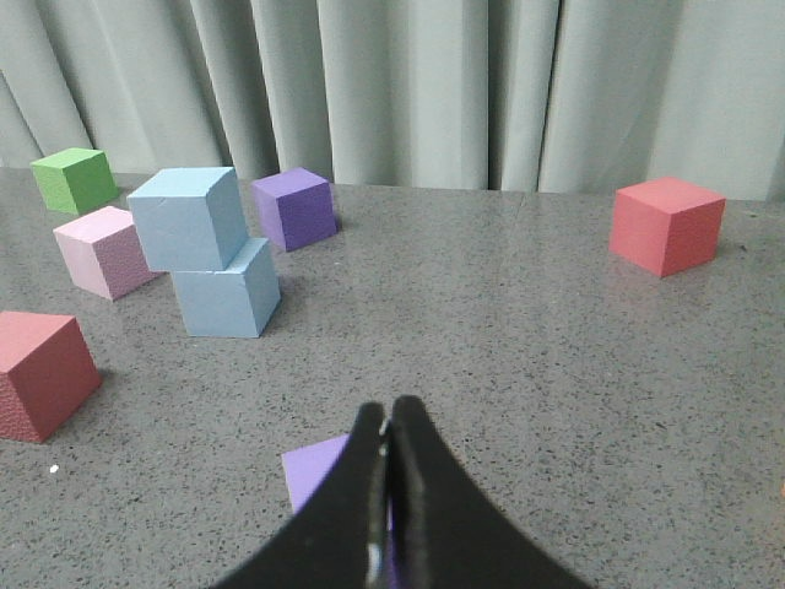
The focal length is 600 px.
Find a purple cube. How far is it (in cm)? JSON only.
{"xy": [292, 199], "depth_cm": 59.0}
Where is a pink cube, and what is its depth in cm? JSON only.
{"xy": [666, 217], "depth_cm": 48.9}
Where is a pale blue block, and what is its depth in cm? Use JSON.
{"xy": [189, 221], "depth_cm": 43.7}
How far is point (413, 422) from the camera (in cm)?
10.2
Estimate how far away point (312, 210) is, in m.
0.609
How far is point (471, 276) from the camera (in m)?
0.540
